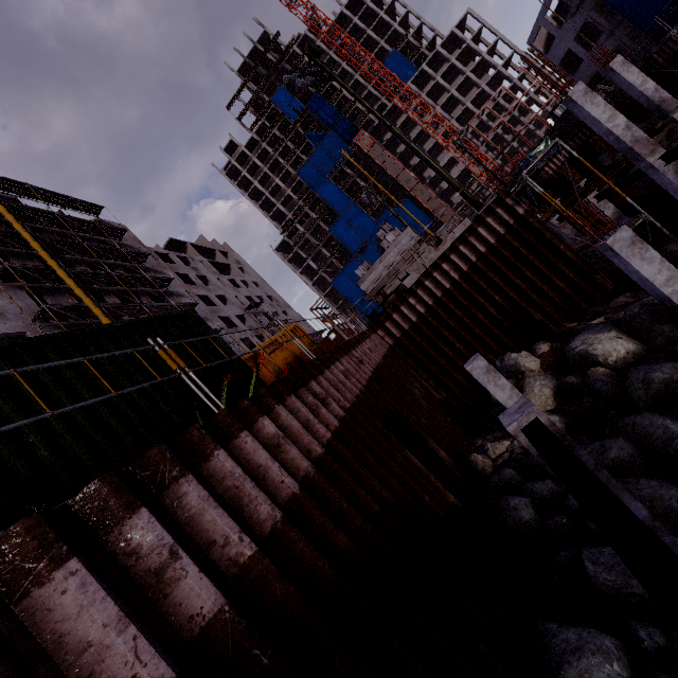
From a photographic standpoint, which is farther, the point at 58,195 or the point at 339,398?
the point at 58,195

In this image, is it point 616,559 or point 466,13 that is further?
point 466,13

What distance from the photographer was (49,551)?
1.90 meters

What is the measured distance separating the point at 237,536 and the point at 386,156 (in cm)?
7681

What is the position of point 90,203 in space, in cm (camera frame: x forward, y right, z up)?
(3734, -2737, 1488)

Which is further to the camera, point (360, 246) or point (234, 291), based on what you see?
point (360, 246)

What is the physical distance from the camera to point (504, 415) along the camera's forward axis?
19.4ft

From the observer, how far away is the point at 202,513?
2.78m

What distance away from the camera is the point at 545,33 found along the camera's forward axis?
4016cm

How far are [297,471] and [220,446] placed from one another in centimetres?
102

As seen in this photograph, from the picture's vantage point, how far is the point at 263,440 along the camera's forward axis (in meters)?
4.17

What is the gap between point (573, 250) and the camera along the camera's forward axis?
44.6 ft

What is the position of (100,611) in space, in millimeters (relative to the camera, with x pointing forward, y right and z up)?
(1863, -1313, -1499)

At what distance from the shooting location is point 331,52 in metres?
75.1

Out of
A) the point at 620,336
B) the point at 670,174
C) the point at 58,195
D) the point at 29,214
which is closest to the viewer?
the point at 620,336

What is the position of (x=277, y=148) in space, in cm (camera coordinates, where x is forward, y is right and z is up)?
(7956, -1455, 4463)

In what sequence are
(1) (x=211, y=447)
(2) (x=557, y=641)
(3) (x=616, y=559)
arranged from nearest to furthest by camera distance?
(1) (x=211, y=447) < (2) (x=557, y=641) < (3) (x=616, y=559)

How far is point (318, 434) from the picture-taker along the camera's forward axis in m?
5.12

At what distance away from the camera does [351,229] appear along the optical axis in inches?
2864

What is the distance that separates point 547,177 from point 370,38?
66.3 m

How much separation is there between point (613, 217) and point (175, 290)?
131 ft

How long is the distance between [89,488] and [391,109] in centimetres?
8580

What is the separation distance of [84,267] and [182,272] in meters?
14.2
